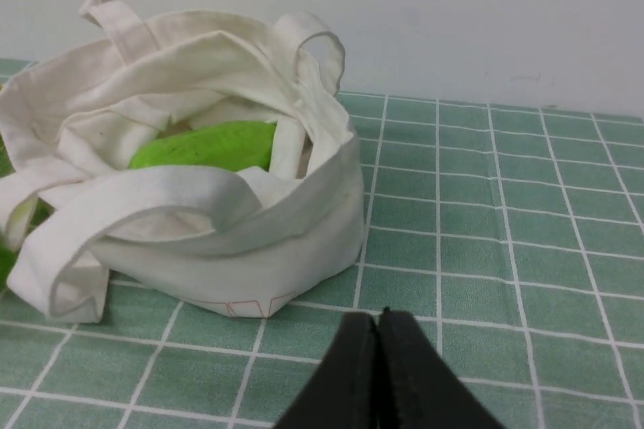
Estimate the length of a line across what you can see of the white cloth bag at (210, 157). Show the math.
Actual size ≈ 18.9 cm
Endpoints: (9, 157), (358, 157)
Size in the image = 358 − 9 = 349 px
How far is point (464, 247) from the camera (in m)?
0.420
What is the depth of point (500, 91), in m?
0.599
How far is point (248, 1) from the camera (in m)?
0.552
